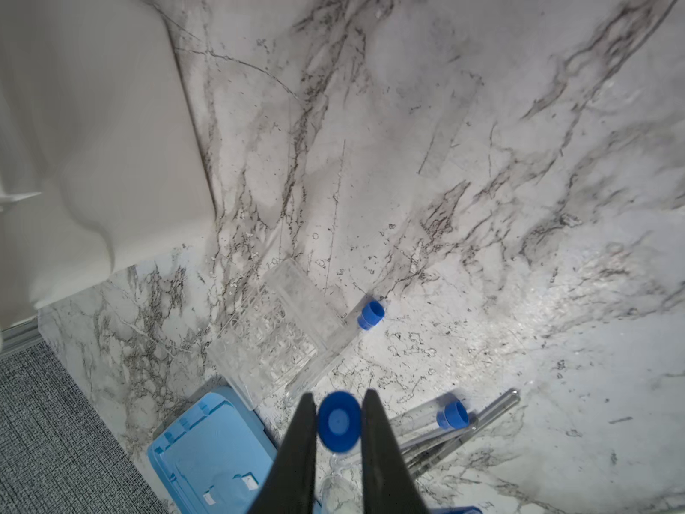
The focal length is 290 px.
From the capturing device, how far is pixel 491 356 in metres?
0.203

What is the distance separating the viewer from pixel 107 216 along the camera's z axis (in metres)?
0.186

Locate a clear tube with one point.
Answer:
[340, 423]

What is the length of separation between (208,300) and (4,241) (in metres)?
0.196

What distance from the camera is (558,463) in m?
0.205

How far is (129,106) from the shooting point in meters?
0.203

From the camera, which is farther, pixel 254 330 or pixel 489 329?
pixel 254 330

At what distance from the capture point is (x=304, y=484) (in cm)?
6.5

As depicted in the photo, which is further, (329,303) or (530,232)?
(329,303)

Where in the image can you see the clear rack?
(273,339)

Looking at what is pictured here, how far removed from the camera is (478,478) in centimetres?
23.7

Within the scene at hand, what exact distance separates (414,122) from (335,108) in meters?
0.056

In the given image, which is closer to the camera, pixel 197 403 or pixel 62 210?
pixel 62 210

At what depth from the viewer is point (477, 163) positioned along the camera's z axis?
0.564 feet

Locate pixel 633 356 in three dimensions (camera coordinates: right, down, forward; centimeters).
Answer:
(16.2, 5.2, 16.8)

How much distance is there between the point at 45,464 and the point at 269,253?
2.455 ft

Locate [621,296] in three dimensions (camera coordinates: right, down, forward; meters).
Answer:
(0.151, 0.020, 0.162)

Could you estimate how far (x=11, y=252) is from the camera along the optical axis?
0.468 feet
